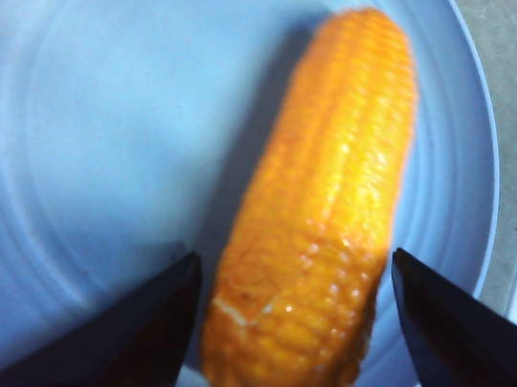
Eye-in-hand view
**Question:** Give the lateral move that would center the gripper on the cob at (320,216).
**Answer:** Right: 0.5 cm.

**Question:** Could you estimate how far the cob at (320,216) is from the camera?
**Answer:** 11.8 cm.

